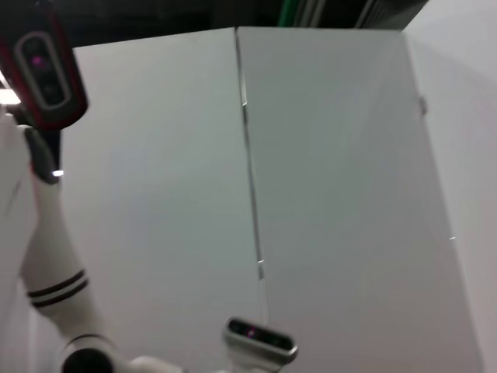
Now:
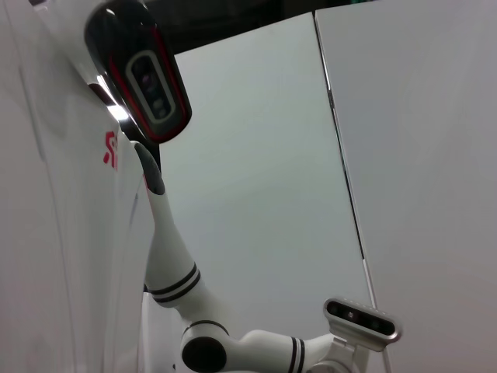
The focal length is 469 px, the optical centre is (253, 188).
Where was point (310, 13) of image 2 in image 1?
[232, 29]
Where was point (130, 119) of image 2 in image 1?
[19, 102]
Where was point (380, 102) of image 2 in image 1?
[289, 123]
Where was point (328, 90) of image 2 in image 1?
[242, 105]
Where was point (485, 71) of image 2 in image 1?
[385, 108]
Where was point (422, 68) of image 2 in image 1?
[331, 97]
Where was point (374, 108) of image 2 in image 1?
[284, 128]
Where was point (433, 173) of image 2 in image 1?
[331, 196]
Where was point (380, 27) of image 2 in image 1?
[297, 53]
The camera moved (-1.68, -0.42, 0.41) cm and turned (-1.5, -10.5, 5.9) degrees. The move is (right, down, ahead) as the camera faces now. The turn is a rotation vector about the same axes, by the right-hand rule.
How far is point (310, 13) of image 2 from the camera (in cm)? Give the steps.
In image 1: (232, 29)
Lens distortion: small
With the camera's turn undone = (232, 29) rotated by (1.5, 10.5, -5.9) degrees = (301, 13)
Disparity in x = 301 - 310 = -9 px, too small to triangulate
Depth by eye: about 104.5 cm
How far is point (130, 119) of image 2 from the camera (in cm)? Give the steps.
In image 1: (19, 102)
Lens distortion: small
With the camera's turn undone = (19, 102) rotated by (1.5, 10.5, -5.9) degrees = (110, 114)
Disparity in x = 110 - 130 = -20 px
Pixels from centre = 110 - 253 = -143 px
Depth = (focal length * move right - pixels from centre * move ahead) / disparity = (469 * (-1.68) - (-143) * 0.41) / (-20) = (-787.92 - (-58.63)) / (-20) = -729.29 / (-20) = 36.5 cm
